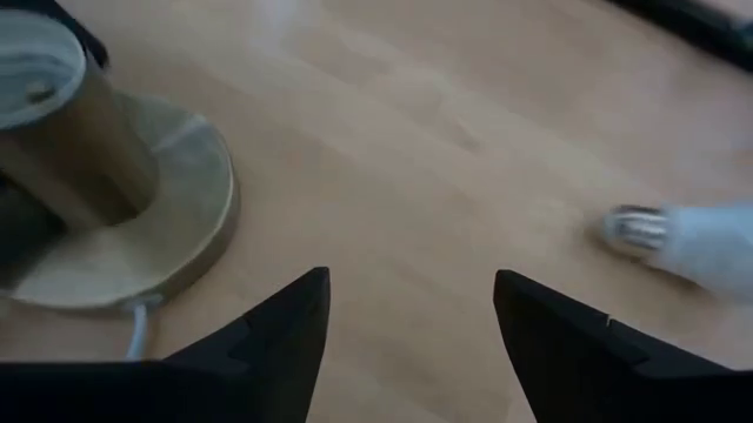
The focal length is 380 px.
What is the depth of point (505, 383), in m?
0.16
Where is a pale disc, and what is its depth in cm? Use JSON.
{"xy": [142, 257], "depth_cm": 14.8}
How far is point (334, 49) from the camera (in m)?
0.23
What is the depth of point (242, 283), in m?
0.16
